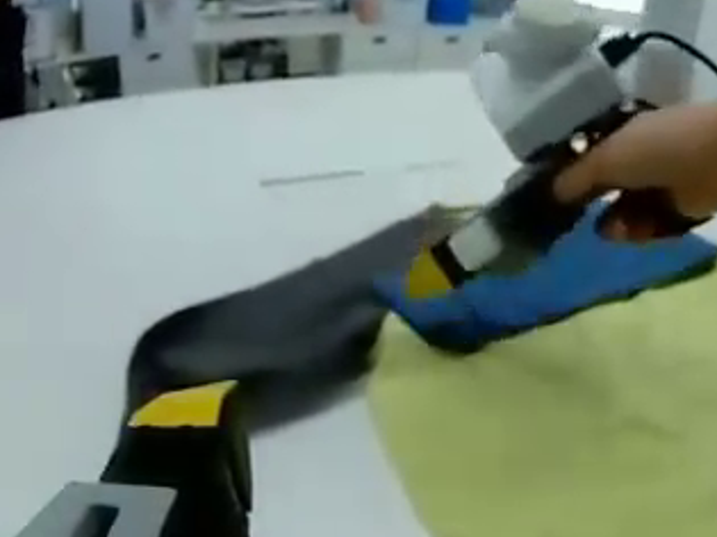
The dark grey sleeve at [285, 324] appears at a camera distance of 34.0cm.
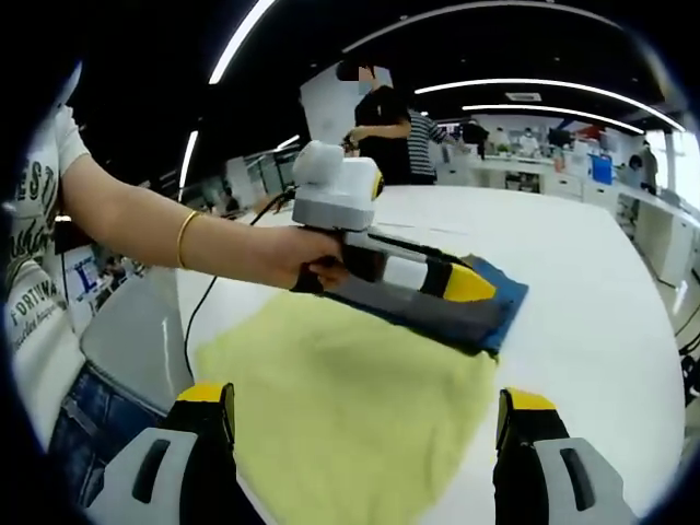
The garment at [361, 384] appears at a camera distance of 21.3cm.
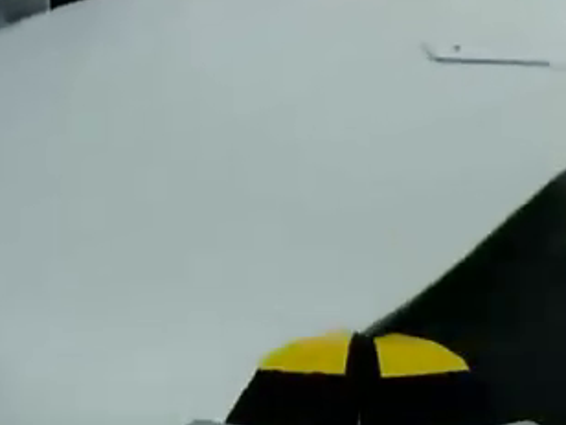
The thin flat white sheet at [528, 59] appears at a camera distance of 32.4cm.
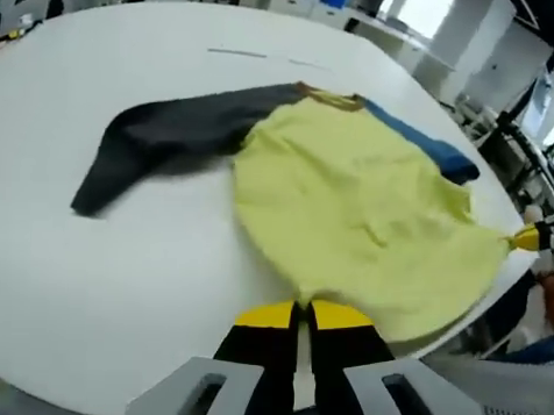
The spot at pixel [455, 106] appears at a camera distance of 255.0cm.
